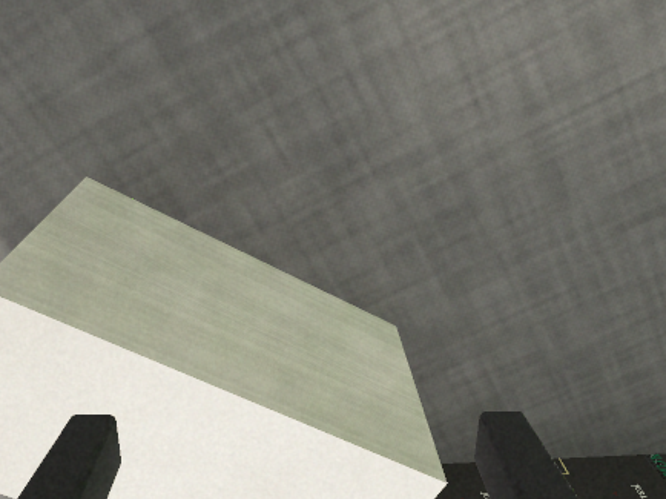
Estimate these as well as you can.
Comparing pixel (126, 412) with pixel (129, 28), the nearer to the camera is pixel (126, 412).
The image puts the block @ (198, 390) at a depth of 0.135 m.
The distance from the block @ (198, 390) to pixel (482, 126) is 0.120 m.
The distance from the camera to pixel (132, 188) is 0.188 m.
